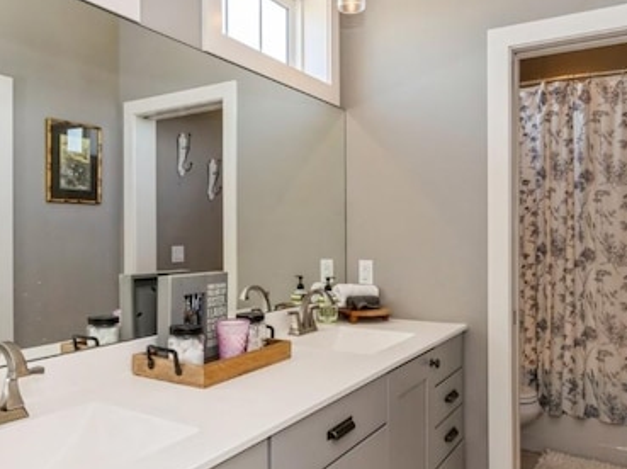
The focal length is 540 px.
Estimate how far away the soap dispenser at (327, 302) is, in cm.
247.7
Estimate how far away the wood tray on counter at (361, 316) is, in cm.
246.5
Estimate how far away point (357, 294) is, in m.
2.586
